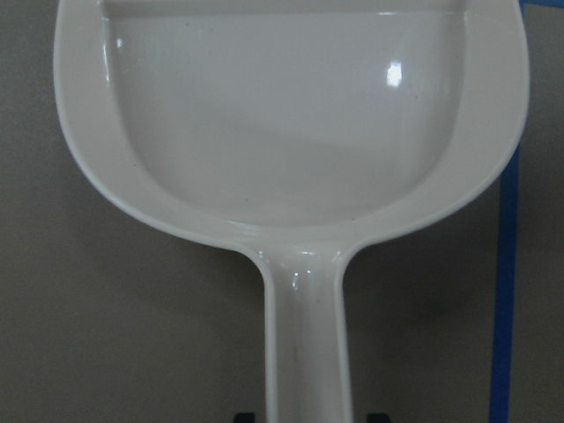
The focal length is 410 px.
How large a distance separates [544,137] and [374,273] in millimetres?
128

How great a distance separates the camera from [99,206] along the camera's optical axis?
22.6cm

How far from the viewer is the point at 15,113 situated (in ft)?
0.76

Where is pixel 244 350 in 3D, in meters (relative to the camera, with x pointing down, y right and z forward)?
(0.072, -0.020, 0.216)

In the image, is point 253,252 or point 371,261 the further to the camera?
point 371,261

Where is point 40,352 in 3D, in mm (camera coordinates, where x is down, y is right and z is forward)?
(73, -127, 214)

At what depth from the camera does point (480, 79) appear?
208 millimetres

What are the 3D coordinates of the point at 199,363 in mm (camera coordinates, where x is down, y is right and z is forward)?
(78, -43, 215)

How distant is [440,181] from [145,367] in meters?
0.18

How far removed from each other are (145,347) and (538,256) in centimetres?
21.9

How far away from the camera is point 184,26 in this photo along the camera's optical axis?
0.23m

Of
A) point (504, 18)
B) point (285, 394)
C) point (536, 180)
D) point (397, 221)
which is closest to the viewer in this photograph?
point (285, 394)

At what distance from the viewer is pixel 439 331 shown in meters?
0.22

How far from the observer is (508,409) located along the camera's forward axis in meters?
0.21

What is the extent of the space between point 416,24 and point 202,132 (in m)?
0.13

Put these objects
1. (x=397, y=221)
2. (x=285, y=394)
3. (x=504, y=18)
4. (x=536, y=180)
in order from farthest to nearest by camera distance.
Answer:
1. (x=536, y=180)
2. (x=504, y=18)
3. (x=397, y=221)
4. (x=285, y=394)

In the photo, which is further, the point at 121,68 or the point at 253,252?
the point at 121,68

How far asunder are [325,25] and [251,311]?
16.2cm

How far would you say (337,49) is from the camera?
228 mm

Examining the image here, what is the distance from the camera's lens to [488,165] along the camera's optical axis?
18.2cm

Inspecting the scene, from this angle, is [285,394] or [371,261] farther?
[371,261]

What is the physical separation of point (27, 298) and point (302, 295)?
0.15 metres

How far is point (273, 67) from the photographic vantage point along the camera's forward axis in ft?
0.74
